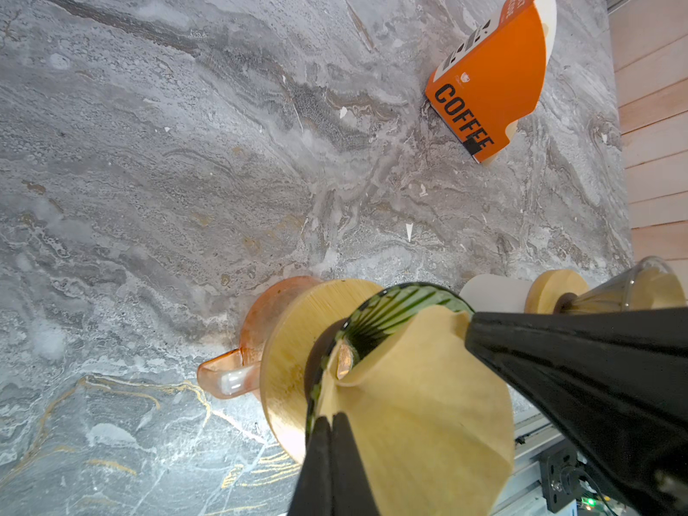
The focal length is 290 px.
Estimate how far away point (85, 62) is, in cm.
20.1
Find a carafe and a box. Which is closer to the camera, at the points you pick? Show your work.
Carafe: pixel (254, 313), depth ≈ 23.1 cm
Box: pixel (489, 81), depth ≈ 29.3 cm
Comparison: 23.1 < 29.3
Closer: carafe
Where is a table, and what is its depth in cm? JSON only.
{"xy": [105, 179], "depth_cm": 20.1}
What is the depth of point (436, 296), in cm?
12.4
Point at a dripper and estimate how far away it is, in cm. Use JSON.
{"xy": [391, 308], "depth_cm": 12.3}
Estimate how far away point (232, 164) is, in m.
0.24
